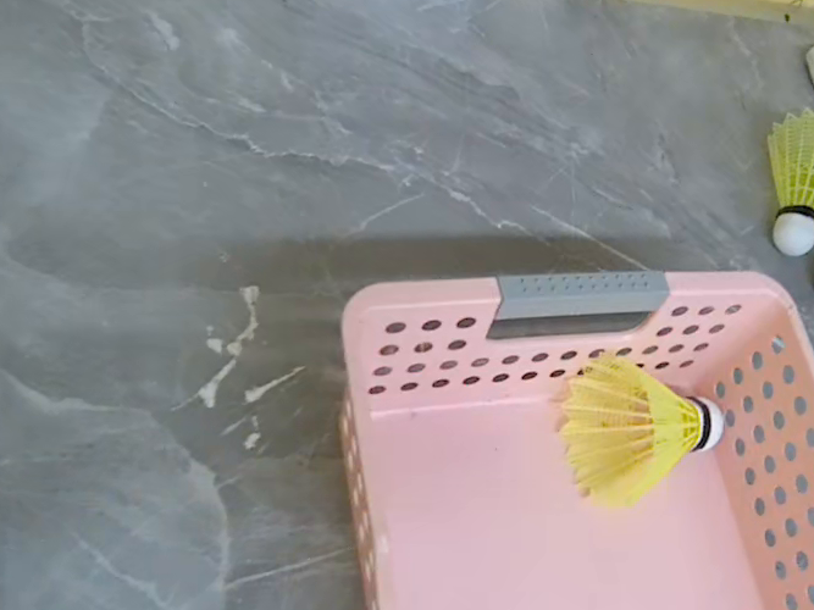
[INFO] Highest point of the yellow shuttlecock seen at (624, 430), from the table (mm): 51
